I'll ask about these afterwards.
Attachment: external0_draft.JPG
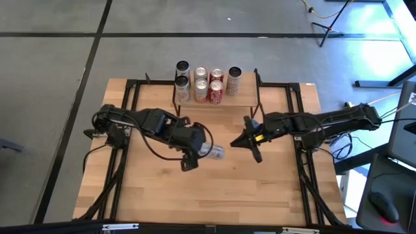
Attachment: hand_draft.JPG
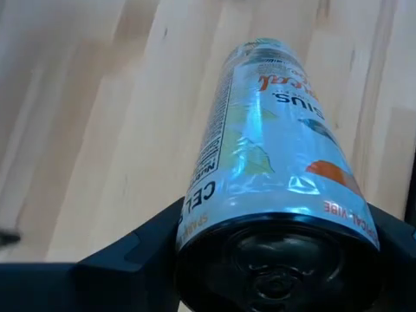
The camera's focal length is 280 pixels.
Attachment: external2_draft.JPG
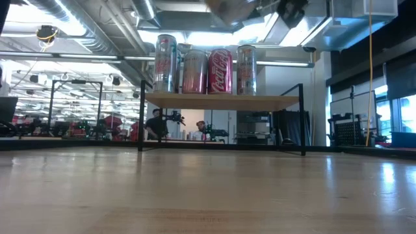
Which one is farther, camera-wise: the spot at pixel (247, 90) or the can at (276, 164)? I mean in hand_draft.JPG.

The spot at pixel (247, 90).

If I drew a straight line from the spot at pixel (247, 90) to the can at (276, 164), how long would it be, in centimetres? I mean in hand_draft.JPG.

4.6 cm.

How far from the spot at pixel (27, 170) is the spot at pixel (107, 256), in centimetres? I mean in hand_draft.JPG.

40.1 cm.

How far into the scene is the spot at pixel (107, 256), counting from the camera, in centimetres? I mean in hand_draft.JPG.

6.3 cm.

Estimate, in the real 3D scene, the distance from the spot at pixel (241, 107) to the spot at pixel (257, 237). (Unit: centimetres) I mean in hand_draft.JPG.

5.0 cm.

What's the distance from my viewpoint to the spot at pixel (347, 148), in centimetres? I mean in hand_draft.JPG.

39.1 cm.

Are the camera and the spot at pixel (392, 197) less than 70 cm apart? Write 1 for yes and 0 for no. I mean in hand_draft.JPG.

1

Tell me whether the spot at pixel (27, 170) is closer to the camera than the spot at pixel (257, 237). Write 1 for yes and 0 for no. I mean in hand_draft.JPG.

0

